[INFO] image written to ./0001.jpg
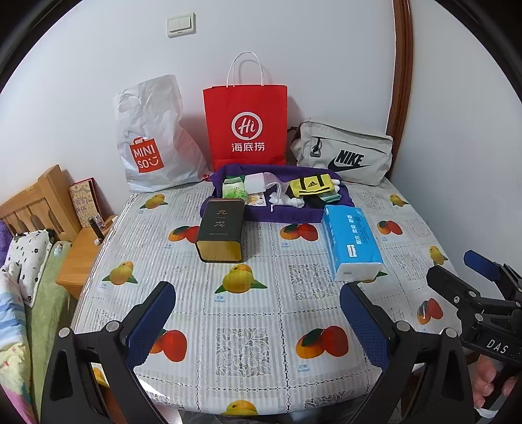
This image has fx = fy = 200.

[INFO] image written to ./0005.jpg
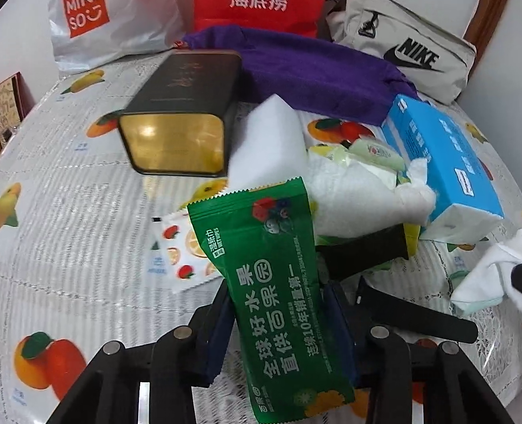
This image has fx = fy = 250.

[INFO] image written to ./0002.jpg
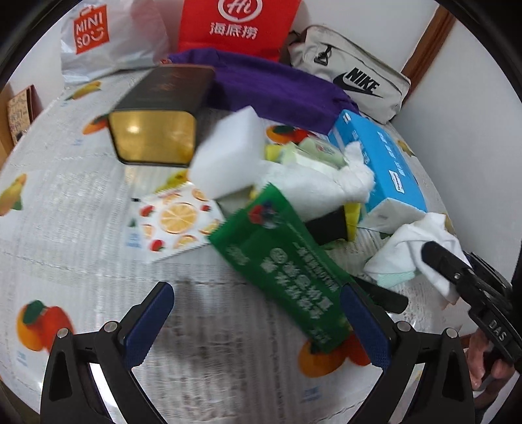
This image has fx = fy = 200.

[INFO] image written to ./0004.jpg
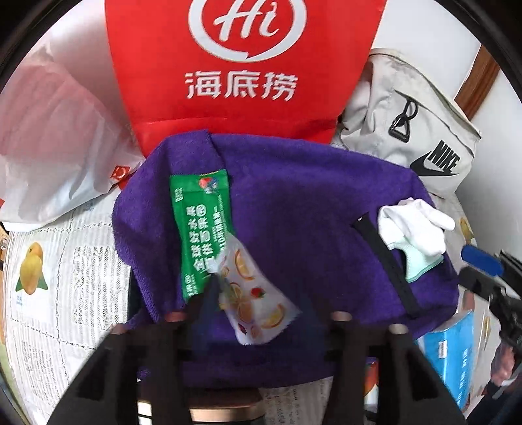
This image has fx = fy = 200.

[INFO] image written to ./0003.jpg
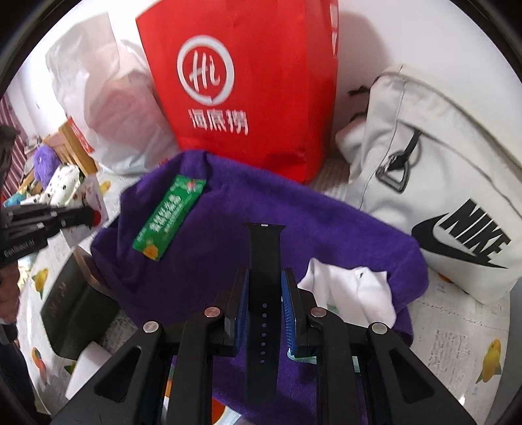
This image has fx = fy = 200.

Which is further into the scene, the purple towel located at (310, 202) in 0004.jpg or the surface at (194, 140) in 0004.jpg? the purple towel located at (310, 202) in 0004.jpg
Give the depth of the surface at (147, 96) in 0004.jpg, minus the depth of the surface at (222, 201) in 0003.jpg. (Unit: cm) -11.9 centimetres
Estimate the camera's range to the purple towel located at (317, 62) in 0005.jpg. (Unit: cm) approximately 35.3 centimetres
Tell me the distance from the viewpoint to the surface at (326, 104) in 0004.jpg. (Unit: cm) approximately 16.3 centimetres
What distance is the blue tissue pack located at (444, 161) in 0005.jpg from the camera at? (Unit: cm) approximately 16.1 centimetres
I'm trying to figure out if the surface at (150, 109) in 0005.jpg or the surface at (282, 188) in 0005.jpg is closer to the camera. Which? the surface at (282, 188) in 0005.jpg
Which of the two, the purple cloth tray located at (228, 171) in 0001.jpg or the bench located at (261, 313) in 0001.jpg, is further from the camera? the purple cloth tray
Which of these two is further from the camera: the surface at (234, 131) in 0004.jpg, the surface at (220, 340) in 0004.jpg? the surface at (234, 131) in 0004.jpg
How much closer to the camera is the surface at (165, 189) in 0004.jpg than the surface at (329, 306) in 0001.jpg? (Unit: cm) 13.7 centimetres
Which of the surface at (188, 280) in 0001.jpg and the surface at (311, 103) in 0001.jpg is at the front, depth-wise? the surface at (188, 280) in 0001.jpg
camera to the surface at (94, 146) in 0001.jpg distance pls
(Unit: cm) approximately 55.0 centimetres
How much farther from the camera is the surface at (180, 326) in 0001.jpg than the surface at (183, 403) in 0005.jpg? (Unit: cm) 22.7 centimetres
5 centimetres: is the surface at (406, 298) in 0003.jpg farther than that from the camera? yes
